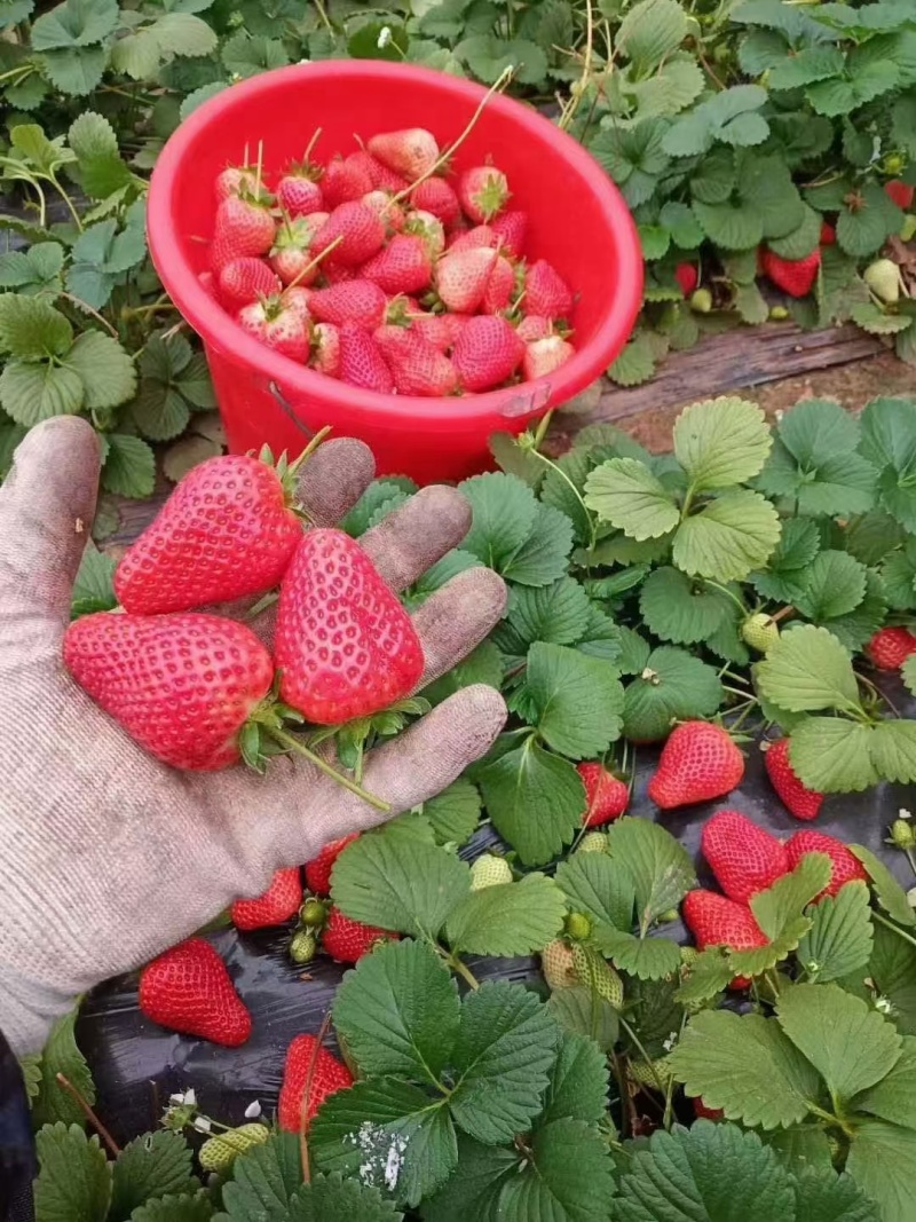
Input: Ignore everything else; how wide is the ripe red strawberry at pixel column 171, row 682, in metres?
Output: 0.047 m
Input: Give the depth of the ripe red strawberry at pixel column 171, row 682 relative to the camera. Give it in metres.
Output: 0.483 m
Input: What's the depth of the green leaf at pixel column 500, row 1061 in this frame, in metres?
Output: 0.474 m
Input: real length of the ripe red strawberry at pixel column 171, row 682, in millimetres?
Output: 67 mm
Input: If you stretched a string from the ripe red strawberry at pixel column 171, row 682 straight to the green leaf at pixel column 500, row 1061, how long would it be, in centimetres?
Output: 16.2 cm
